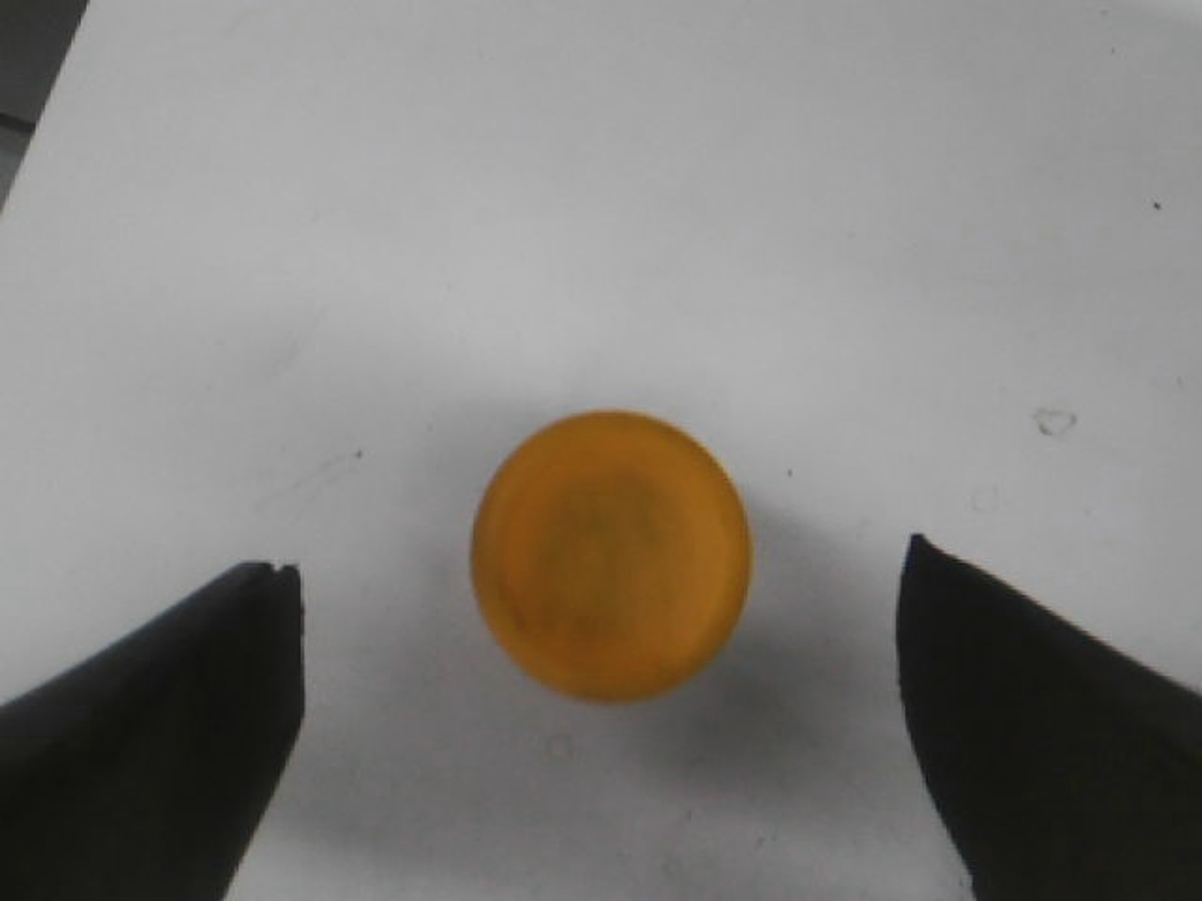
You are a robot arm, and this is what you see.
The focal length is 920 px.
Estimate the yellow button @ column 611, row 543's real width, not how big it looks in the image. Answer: My estimate is 3.8 cm.
